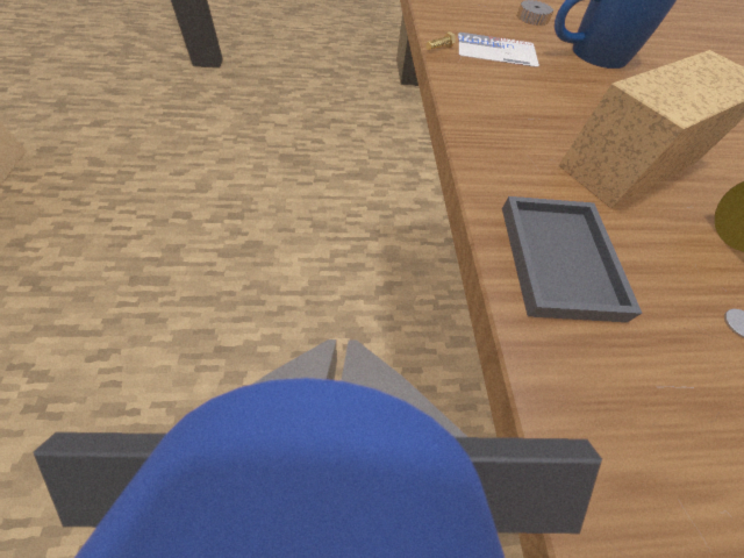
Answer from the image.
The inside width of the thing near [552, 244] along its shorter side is 53 millimeters.
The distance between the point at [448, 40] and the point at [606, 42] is 163 millimeters.
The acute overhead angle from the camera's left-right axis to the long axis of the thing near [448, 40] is 34°.
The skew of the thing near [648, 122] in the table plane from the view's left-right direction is 31°.
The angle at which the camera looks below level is 57°.
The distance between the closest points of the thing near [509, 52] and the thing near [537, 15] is 51 millimeters.
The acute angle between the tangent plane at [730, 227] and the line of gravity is 0°.
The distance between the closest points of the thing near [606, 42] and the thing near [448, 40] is 102 millimeters.
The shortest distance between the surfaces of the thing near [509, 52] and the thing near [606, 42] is 23 millimeters.
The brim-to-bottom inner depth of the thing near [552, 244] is 8 millimeters.
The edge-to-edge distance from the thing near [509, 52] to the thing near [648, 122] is 124 millimeters.
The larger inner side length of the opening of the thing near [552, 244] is 78 millimeters.
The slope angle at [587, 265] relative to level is 0°.
